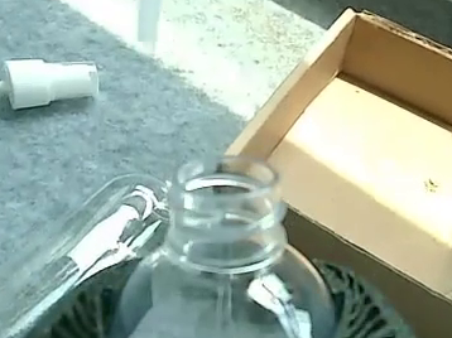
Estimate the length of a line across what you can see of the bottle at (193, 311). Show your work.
Actual size ≈ 4.0 cm
Edge pixels: (115, 311), (333, 311)
Size in pixels = 333 - 115 = 218 px
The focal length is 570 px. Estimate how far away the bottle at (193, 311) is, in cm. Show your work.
Depth = focal length * actual size / size in pixels = 570 * 4.0 / 218 = 10.5 cm
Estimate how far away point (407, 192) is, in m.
0.286
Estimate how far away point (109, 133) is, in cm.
27.5
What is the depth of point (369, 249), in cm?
25.6
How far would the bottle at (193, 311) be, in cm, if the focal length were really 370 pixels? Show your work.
Depth = focal length * actual size / size in pixels = 370 * 4.0 / 218 = 6.8 cm
